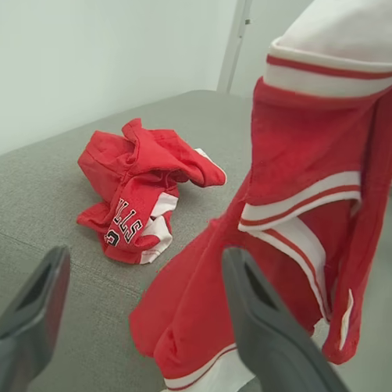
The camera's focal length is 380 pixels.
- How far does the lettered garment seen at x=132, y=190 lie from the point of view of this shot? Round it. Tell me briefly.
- Close to 0.40 metres.
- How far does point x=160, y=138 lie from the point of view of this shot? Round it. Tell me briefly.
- Close to 0.48 metres.
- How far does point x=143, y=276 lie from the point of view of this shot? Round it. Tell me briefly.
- Close to 0.40 metres.
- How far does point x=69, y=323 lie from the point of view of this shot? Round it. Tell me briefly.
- Close to 0.39 metres.
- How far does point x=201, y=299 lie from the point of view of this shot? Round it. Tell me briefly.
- Close to 0.24 metres.
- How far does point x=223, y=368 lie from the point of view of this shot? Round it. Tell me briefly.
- Close to 0.27 metres.
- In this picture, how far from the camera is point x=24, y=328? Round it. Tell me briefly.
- Estimated at 0.08 metres.
